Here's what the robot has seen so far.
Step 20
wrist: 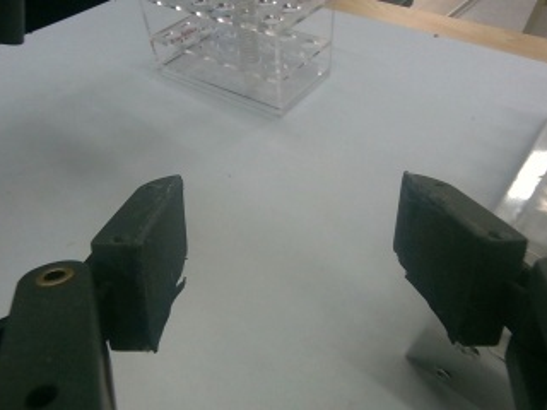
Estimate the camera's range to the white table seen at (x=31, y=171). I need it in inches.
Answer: Its depth is about 11 inches.
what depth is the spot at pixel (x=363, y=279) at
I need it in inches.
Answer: Its depth is about 8 inches.
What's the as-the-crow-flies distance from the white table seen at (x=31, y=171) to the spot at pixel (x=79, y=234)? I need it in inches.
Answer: Roughly 3 inches.
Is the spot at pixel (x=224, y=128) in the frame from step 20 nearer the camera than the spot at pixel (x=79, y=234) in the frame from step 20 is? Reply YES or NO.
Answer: NO
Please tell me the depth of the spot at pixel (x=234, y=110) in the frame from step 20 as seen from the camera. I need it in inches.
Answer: Somewhere near 13 inches.
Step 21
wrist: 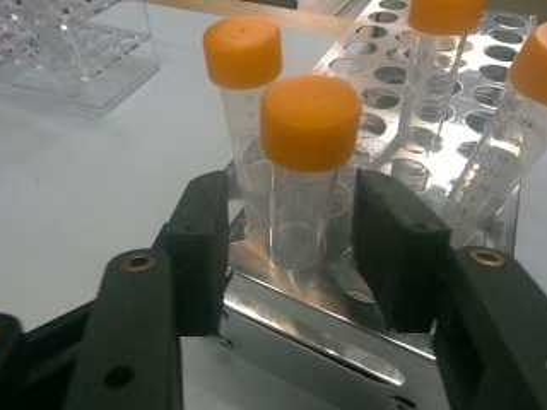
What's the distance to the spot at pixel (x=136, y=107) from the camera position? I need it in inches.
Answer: The depth is 12 inches.
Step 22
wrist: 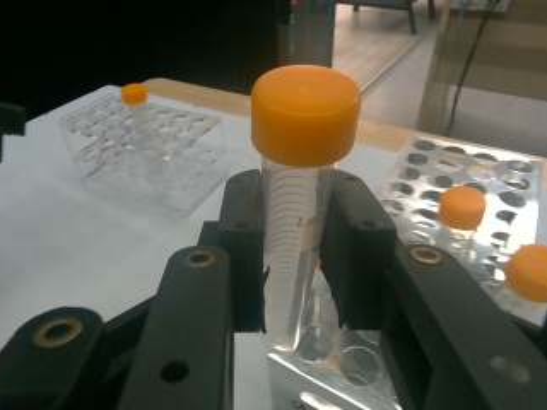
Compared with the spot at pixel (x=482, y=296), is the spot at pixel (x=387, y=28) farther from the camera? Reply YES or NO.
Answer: YES
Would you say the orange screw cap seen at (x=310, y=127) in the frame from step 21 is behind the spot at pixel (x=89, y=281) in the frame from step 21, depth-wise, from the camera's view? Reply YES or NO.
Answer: NO
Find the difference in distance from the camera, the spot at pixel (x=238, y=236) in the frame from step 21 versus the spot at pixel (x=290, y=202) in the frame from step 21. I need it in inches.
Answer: 1 inch, approximately.
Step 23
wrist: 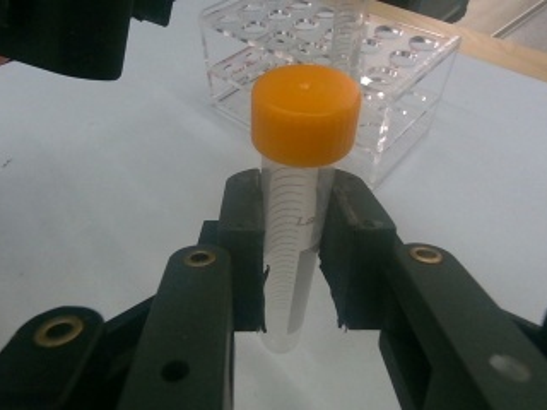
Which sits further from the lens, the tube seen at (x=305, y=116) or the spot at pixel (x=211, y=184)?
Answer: The spot at pixel (x=211, y=184) is farther.
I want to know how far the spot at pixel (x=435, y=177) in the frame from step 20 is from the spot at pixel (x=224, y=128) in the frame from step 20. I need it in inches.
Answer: About 6 inches, straight-line.
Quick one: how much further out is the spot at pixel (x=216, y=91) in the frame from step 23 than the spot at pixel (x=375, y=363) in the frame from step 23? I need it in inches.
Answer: 6 inches farther.
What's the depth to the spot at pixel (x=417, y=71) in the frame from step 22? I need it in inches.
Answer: Around 97 inches.
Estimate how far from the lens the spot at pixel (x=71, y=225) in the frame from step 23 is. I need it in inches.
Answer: 9 inches from the camera.
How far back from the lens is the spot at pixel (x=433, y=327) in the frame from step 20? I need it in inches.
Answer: That's 6 inches.
